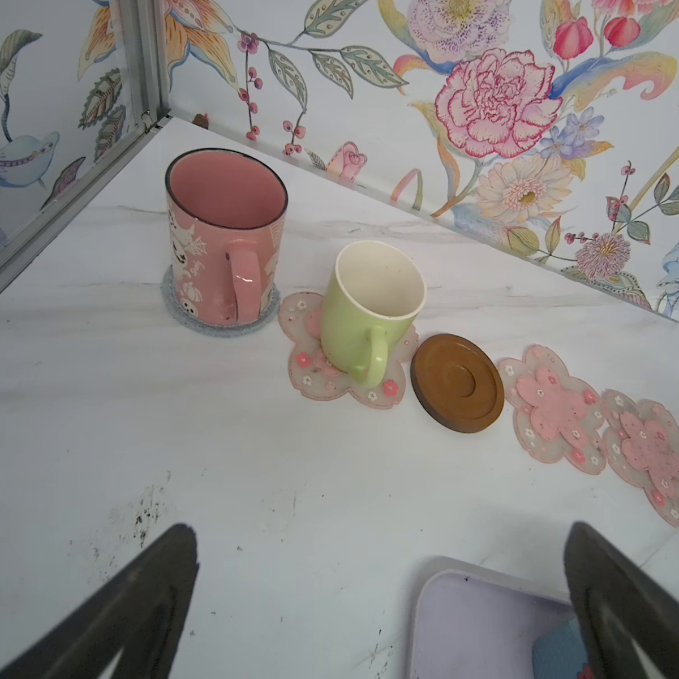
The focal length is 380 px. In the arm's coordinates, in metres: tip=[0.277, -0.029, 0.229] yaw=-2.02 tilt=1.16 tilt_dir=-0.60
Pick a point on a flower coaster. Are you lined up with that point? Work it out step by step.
Flower coaster: at (313, 377)
Where the gripper would land, going straight down: (270, 617)
Gap right in the image ≈ 0.011 m
Gap up in the image ≈ 0.177 m
Image right, in the arm's axes = (cos(yaw), sin(yaw)) = (cos(-2.02), sin(-2.02)) = (-0.434, -0.901)
Image up, in the arm's axes = (-sin(yaw), cos(yaw)) = (0.901, -0.434)
Move = gap right · image right + gap up · image up = 0.011 · (-0.434, -0.901) + 0.177 · (0.901, -0.434) = (0.155, -0.087) m
New position = tip + move = (0.277, -0.029) + (0.155, -0.087) = (0.432, -0.116) m
Length of the move = √(0.155² + (-0.087)²) = 0.178 m
Lined up (within 0.02 m)? 0.178 ≥ 0.02, so no
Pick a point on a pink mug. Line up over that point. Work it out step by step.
Pink mug: at (225, 235)
Where the gripper would land, going straight down: (270, 617)
Gap right in the image ≈ -0.079 m
Gap up in the image ≈ 0.197 m
Image right, in the arm's axes = (cos(yaw), sin(yaw)) = (cos(-2.02), sin(-2.02)) = (-0.434, -0.901)
Image up, in the arm's axes = (-sin(yaw), cos(yaw)) = (0.901, -0.434)
Move = gap right · image right + gap up · image up = -0.079 · (-0.434, -0.901) + 0.197 · (0.901, -0.434) = (0.212, -0.014) m
New position = tip + move = (0.277, -0.029) + (0.212, -0.014) = (0.489, -0.043) m
Length of the move = √(0.212² + (-0.014)²) = 0.212 m
Already lined up (within 0.02 m)? 0.212 ≥ 0.02, so no
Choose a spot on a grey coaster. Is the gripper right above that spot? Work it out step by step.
Grey coaster: at (220, 329)
Where the gripper would land, going straight down: (270, 617)
Gap right in the image ≈ -0.082 m
Gap up in the image ≈ 0.206 m
Image right, in the arm's axes = (cos(yaw), sin(yaw)) = (cos(-2.02), sin(-2.02)) = (-0.434, -0.901)
Image up, in the arm's axes = (-sin(yaw), cos(yaw)) = (0.901, -0.434)
Move = gap right · image right + gap up · image up = -0.082 · (-0.434, -0.901) + 0.206 · (0.901, -0.434) = (0.221, -0.016) m
New position = tip + move = (0.277, -0.029) + (0.221, -0.016) = (0.498, -0.045) m
Length of the move = √(0.221² + (-0.016)²) = 0.222 m
Lined up (within 0.02 m)? 0.222 ≥ 0.02, so no
